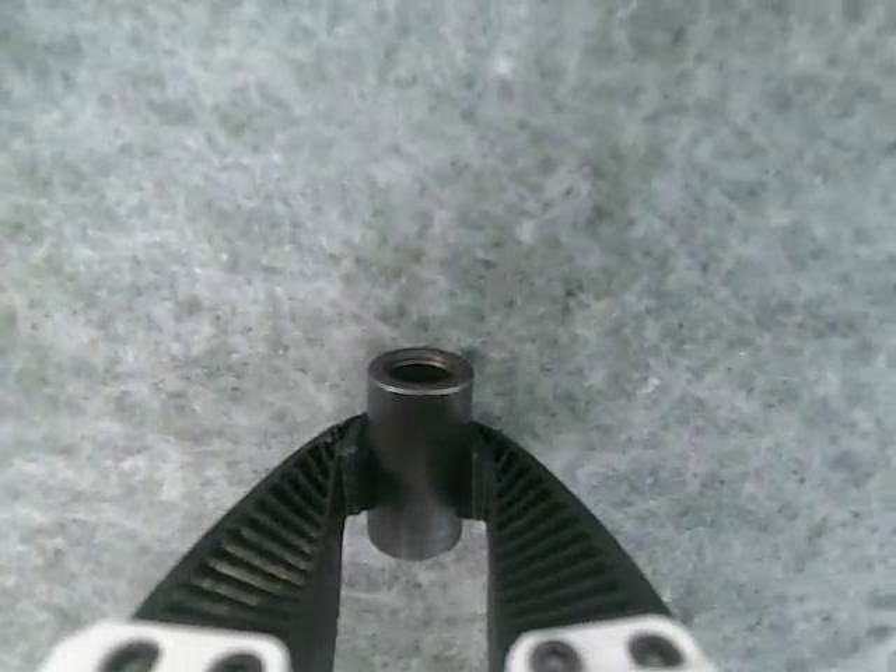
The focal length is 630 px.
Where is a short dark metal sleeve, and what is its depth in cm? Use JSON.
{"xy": [417, 385], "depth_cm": 10.6}
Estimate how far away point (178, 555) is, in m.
0.137
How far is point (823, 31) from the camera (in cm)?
10.6
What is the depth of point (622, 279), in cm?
11.9
